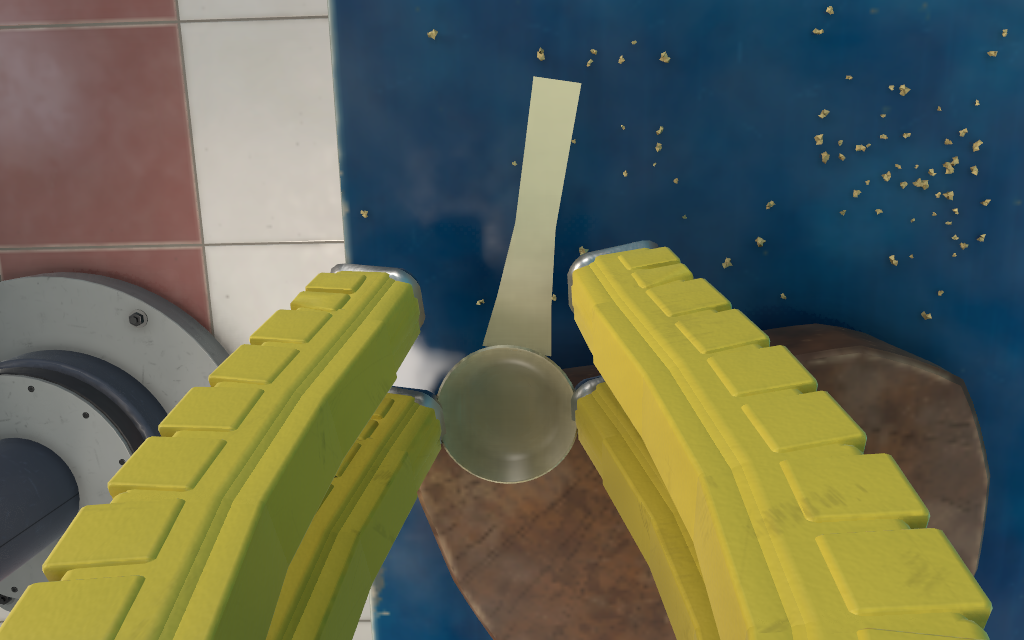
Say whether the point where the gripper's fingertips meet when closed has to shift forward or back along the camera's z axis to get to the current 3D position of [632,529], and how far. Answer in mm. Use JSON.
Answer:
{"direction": "back", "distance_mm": 18}

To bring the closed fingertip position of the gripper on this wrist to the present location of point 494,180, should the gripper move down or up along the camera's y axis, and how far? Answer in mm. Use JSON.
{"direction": "up", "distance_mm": 50}

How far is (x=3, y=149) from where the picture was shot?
0.96 meters

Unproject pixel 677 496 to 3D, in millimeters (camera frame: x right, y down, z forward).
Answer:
(22, 24, 94)

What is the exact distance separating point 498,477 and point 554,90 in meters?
0.09

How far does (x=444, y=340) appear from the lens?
0.22 metres

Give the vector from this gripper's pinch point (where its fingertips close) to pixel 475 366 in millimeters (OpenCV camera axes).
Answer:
(-6, 2, 10)

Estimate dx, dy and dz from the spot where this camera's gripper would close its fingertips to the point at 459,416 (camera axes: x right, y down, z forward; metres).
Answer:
(-0.010, 0.014, 0.013)

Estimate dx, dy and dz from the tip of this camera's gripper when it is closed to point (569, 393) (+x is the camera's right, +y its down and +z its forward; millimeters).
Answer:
(15, 8, 6)

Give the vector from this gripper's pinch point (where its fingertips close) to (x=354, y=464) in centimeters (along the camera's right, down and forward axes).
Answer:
(-2.8, 1.9, -1.3)

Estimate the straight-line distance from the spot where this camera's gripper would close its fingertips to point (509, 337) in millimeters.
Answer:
6

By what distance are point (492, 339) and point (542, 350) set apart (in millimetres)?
11

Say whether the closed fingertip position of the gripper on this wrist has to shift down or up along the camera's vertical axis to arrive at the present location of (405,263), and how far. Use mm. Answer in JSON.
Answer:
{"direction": "up", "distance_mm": 26}

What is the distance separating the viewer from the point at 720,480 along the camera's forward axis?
3.26 inches

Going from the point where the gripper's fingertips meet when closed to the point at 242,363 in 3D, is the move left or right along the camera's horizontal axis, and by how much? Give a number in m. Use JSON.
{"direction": "left", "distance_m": 0.041}

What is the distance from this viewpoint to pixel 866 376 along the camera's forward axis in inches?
7.18

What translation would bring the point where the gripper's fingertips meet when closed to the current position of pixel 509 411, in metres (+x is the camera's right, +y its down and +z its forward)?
(0.002, 0.013, 0.014)

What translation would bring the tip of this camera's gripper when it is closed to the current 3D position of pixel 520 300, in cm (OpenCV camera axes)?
(0.4, -1.2, 0.0)

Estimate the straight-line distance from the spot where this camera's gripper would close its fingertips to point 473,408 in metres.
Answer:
0.02
